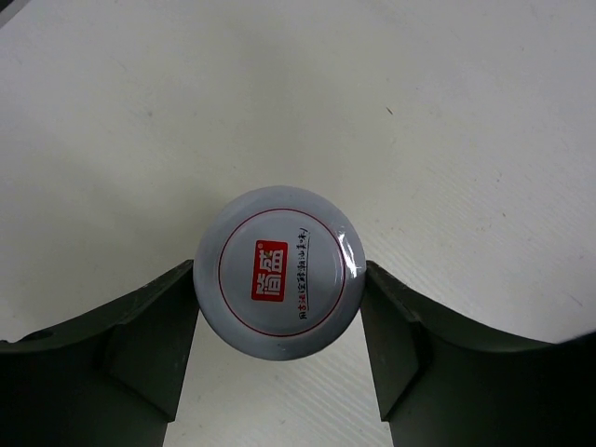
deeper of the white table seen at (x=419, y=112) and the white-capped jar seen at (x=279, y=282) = The white table
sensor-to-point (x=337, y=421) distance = 22cm
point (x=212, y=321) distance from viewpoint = 12cm
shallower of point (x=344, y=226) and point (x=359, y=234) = Point (x=344, y=226)
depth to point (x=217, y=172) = 22cm
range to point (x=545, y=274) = 24cm
